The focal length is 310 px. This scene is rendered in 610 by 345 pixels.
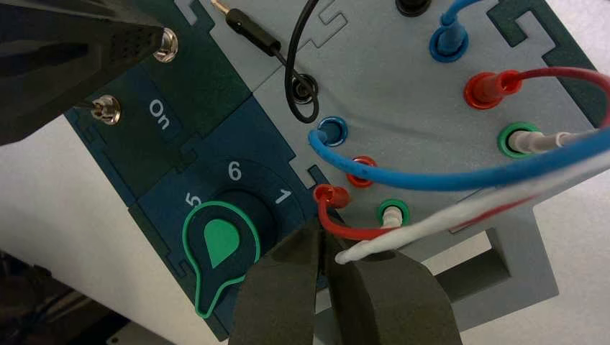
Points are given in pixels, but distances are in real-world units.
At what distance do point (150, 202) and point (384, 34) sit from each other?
15.9 cm

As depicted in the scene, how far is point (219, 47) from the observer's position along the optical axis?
15.3cm

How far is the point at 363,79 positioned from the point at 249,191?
0.082m

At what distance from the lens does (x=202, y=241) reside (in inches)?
6.12

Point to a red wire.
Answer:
(348, 233)

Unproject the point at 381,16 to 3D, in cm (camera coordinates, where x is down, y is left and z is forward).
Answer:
(-6.5, -3.3, 12.8)

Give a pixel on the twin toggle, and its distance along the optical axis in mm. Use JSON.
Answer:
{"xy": [108, 108], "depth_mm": 177}

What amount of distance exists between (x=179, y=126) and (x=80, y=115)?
0.074 meters

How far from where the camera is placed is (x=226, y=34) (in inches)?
5.93

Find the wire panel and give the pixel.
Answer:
(431, 94)

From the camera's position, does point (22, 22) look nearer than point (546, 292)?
Yes

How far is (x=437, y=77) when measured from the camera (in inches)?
4.99

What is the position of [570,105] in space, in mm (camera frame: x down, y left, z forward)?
(-25, -102, 115)

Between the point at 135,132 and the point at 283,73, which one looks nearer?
the point at 283,73

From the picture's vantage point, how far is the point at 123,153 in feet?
0.610

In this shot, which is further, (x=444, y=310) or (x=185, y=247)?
(x=185, y=247)

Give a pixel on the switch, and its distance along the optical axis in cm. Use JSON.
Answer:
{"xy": [167, 44], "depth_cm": 16.0}

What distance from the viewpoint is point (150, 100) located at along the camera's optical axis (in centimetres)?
17.3

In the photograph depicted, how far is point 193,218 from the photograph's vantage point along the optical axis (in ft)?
0.508

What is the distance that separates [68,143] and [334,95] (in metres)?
0.297

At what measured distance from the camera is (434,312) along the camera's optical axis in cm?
7.1
